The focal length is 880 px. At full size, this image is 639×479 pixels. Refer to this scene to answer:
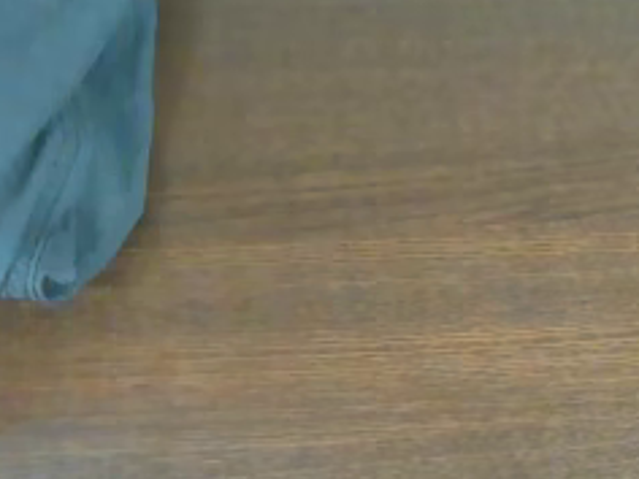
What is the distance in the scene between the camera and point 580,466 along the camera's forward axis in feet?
1.101

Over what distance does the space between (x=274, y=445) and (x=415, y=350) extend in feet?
0.227

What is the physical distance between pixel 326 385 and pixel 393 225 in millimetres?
83

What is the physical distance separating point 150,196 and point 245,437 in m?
0.128

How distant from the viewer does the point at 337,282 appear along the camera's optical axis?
1.280 ft

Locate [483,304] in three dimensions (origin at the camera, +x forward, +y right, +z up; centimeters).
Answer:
(37.8, 7.2, -2.8)

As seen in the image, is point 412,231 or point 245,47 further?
point 245,47

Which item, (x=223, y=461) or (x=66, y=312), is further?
(x=66, y=312)

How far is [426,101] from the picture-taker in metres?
0.443

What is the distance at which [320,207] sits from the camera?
413mm

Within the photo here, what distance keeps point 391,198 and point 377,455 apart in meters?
0.124

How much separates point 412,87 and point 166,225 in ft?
0.459

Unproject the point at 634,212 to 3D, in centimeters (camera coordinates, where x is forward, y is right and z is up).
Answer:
(39.8, 14.9, 1.3)

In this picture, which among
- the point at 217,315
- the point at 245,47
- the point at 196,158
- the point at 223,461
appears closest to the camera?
the point at 223,461

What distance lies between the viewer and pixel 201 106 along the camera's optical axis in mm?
450

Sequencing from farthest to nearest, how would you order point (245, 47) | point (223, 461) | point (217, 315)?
point (245, 47)
point (217, 315)
point (223, 461)

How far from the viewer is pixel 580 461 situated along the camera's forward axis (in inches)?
13.25

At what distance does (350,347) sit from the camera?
1.224 feet

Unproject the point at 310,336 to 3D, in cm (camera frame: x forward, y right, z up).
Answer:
(37.7, -0.3, -4.1)

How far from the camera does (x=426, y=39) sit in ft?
1.531

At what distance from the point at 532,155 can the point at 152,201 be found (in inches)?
7.06

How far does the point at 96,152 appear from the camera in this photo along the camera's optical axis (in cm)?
40.7

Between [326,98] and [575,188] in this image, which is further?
[326,98]
